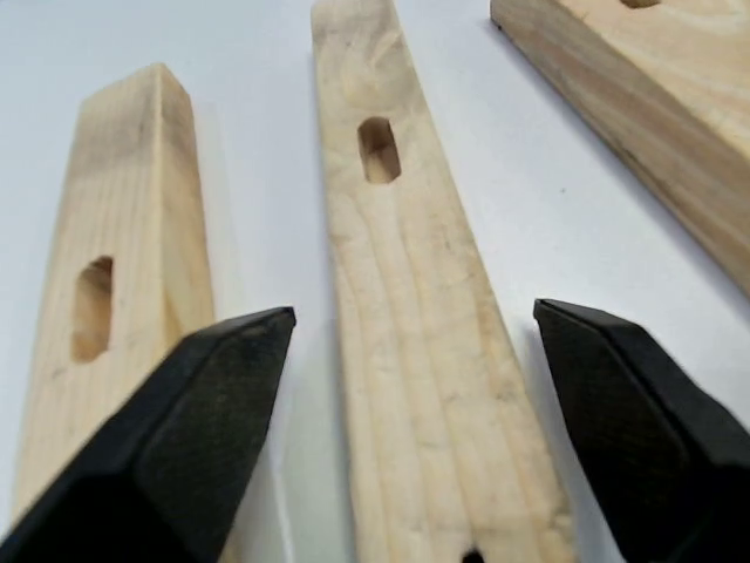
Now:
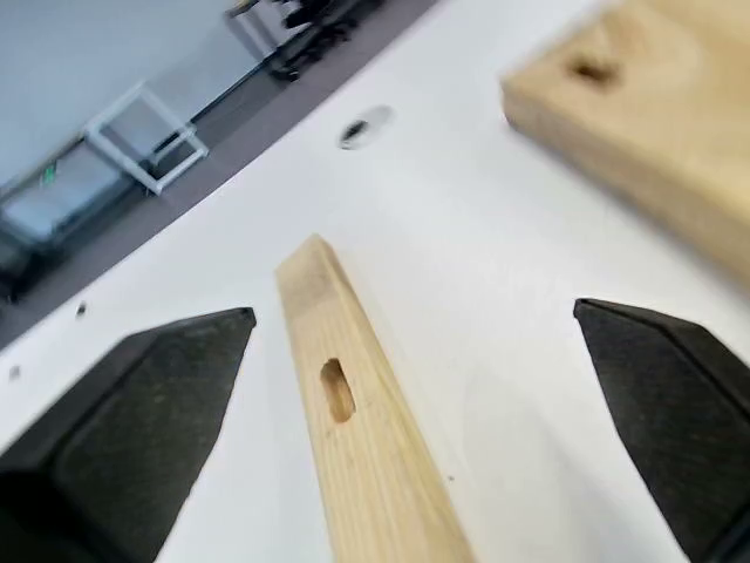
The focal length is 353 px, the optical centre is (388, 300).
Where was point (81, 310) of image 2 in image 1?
out of view
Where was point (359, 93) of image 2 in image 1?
out of view
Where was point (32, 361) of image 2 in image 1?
out of view
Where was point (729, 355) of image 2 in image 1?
on the gripper
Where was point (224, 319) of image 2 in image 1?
on the gripper
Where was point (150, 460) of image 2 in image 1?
on the gripper
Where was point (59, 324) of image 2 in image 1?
out of view
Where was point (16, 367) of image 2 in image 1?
out of view
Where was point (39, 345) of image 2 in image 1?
out of view
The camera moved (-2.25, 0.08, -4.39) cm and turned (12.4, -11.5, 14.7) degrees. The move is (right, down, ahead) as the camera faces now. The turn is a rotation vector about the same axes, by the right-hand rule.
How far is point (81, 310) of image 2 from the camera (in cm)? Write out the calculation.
Match in image 1: out of view, so can't triangulate
Depth ≈ 38.4 cm
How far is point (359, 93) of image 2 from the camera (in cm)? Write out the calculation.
Match in image 1: out of view, so can't triangulate
Depth ≈ 40.3 cm
